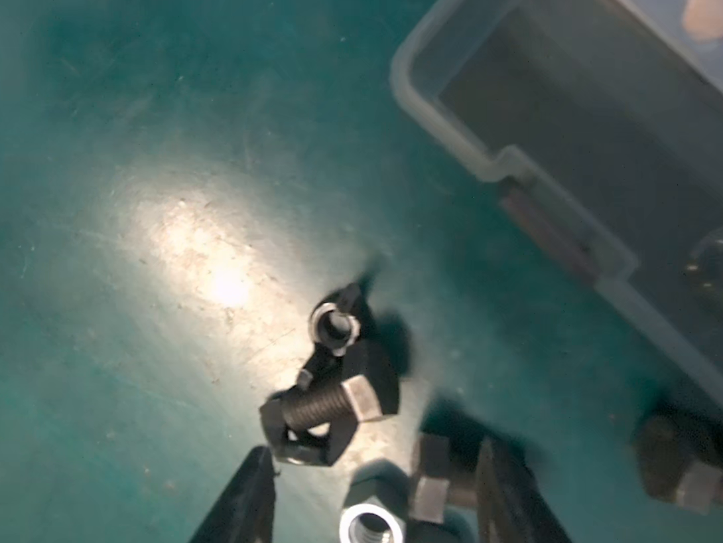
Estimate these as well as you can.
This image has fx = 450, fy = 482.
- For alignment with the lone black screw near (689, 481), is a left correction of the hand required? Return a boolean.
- false
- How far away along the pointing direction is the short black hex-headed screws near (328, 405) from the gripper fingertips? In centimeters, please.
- roughly 5.2 centimeters
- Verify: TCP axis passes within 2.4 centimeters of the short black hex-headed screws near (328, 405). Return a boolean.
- false
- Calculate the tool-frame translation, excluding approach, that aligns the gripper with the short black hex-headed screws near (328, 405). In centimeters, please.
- 1.5 centimeters left, 3.1 centimeters down
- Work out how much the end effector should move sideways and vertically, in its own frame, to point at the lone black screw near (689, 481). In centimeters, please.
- 9.1 centimeters right, 2.9 centimeters down
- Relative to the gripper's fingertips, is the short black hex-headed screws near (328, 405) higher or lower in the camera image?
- higher
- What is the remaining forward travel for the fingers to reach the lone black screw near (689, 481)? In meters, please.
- roughly 0.024 meters
